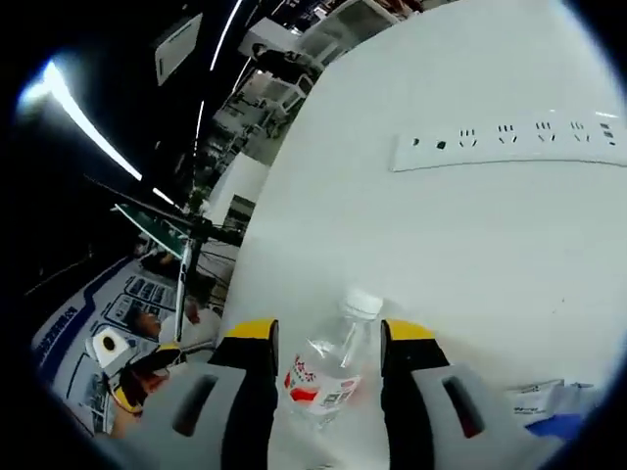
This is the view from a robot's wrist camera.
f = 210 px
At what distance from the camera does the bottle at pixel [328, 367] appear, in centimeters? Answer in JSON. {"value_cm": 12.8}
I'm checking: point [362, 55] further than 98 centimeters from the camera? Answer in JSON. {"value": false}
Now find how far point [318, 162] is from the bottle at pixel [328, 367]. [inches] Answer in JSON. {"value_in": 12.9}
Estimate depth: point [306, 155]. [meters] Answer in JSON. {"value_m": 0.427}
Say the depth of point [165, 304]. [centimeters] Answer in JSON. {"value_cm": 257.6}
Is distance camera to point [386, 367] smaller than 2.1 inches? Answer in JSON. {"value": false}
